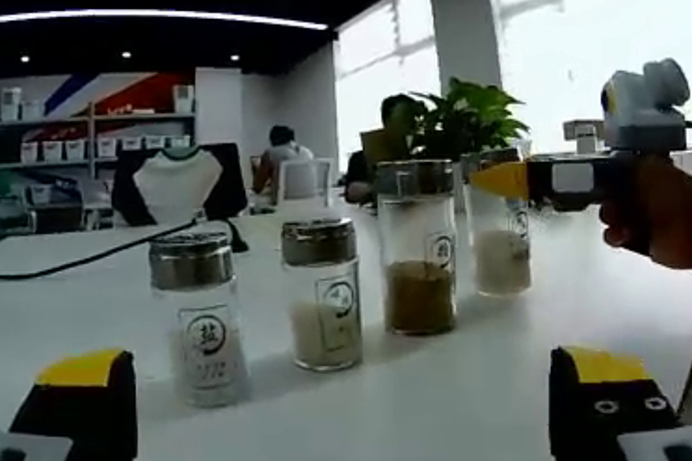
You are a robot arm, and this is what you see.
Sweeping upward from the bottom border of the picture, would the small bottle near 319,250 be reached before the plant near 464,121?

Yes.

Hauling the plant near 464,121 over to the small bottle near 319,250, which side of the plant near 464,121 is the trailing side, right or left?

Right.

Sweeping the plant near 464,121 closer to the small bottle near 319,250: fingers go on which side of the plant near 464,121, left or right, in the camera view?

Right.

